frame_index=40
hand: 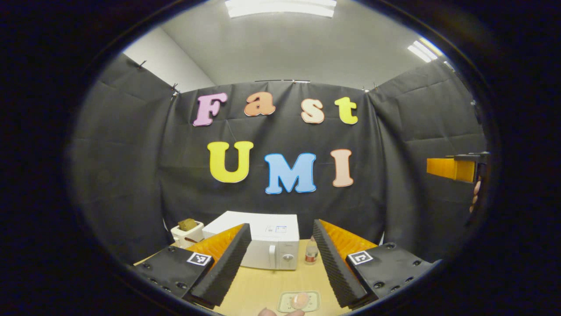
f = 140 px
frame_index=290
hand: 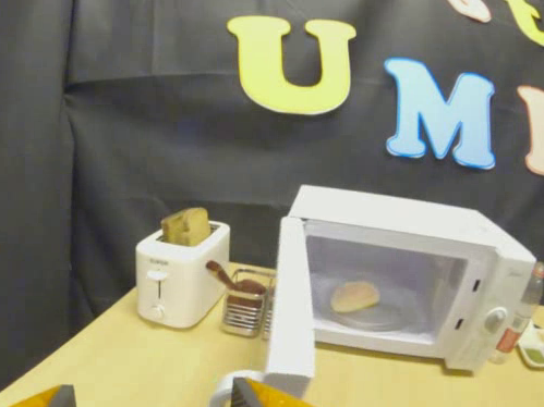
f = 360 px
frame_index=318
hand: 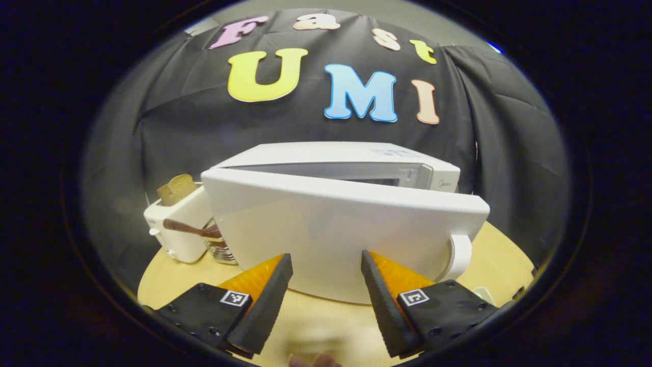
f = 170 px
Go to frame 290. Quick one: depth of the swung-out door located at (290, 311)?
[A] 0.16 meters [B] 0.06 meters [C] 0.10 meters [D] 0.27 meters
[D] 0.27 meters
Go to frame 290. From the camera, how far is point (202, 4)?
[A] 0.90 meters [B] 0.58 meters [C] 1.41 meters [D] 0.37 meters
[A] 0.90 meters
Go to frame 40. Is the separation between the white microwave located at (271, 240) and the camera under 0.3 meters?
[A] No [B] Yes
[A] No
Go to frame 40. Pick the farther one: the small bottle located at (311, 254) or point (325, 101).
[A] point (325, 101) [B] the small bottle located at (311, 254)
[A] point (325, 101)
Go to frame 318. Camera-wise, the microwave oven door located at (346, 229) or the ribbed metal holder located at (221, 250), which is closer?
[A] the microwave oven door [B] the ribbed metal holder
[A] the microwave oven door
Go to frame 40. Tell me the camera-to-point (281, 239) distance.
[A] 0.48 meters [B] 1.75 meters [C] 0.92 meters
[A] 0.48 meters
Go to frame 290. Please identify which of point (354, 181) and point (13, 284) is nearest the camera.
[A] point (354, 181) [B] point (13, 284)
[B] point (13, 284)
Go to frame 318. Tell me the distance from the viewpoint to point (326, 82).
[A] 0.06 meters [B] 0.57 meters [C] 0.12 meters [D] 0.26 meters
[B] 0.57 meters
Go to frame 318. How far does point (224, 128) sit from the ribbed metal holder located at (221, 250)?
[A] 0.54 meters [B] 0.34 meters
[A] 0.54 meters
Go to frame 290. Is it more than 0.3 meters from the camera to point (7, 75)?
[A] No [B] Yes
[B] Yes
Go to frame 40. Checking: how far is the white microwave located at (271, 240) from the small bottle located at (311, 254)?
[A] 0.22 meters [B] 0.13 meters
[A] 0.22 meters
